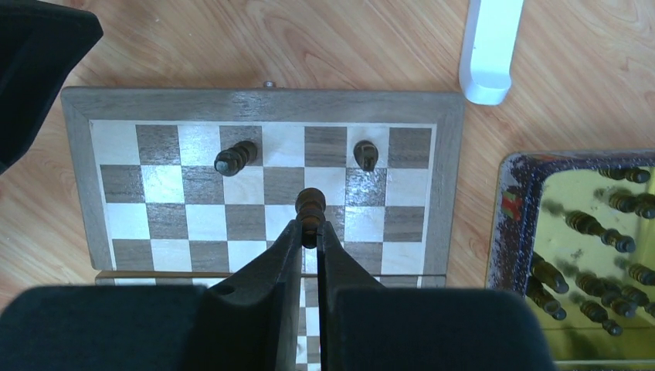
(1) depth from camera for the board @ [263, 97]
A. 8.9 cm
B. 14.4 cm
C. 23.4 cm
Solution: C.
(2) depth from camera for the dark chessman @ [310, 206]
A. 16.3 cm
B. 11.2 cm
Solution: A.
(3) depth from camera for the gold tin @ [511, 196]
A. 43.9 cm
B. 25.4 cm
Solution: B.
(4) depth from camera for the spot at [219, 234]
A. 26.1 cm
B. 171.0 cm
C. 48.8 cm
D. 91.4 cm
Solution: A.
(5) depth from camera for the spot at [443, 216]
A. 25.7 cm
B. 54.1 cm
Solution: A.
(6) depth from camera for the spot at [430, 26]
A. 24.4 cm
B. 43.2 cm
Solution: A.
